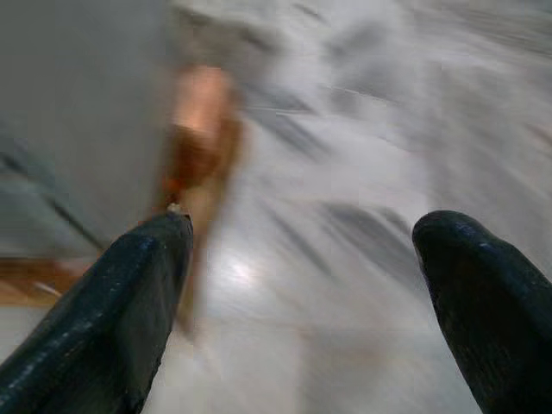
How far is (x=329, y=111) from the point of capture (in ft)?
3.506

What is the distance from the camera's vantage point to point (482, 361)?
0.241 feet

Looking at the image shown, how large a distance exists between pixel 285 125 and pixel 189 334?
2.037 feet

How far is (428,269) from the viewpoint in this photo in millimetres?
95

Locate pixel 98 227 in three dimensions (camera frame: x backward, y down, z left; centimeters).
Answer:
(-46.2, 3.3, 24.0)

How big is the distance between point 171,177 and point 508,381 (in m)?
0.880

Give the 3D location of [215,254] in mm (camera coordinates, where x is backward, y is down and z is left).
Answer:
(-818, 122, 148)

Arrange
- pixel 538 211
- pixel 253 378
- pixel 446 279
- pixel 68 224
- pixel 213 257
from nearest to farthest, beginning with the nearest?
pixel 446 279 → pixel 68 224 → pixel 253 378 → pixel 213 257 → pixel 538 211

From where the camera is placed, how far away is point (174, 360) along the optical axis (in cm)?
69.6

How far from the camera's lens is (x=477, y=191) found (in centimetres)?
95.2

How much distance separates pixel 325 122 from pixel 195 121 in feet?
1.388

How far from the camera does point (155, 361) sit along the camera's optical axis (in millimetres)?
75

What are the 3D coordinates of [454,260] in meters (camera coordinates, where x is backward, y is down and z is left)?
(-0.080, 0.013, -0.041)

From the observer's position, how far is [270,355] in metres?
0.721

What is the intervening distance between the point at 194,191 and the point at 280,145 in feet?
0.915

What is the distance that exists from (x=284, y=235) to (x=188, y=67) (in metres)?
0.478

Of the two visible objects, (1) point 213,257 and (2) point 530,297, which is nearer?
(2) point 530,297

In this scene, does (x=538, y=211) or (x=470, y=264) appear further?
(x=538, y=211)

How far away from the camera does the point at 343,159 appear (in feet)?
3.198

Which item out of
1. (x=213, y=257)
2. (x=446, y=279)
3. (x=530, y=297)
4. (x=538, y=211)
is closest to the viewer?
(x=530, y=297)

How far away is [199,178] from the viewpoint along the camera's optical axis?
34.57 inches

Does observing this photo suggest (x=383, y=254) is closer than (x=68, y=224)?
No

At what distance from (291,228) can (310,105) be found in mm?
425
